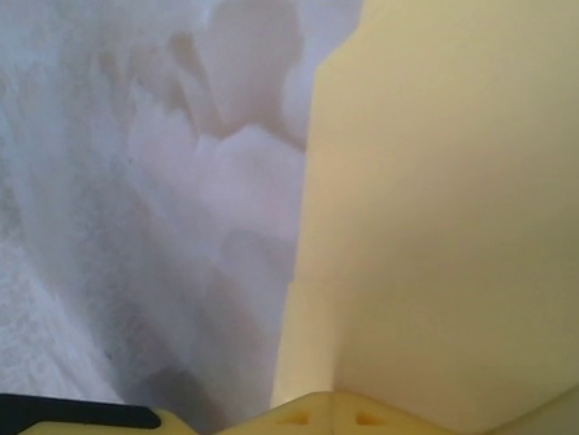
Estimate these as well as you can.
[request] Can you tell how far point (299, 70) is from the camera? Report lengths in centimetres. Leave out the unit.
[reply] 8.2
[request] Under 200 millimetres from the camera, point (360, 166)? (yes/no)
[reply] yes
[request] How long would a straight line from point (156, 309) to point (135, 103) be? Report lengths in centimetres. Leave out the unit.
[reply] 5.5
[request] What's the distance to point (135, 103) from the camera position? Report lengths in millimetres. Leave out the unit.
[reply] 125
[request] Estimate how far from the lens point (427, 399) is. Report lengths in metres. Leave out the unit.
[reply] 0.077
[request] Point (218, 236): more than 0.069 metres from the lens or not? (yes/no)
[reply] yes
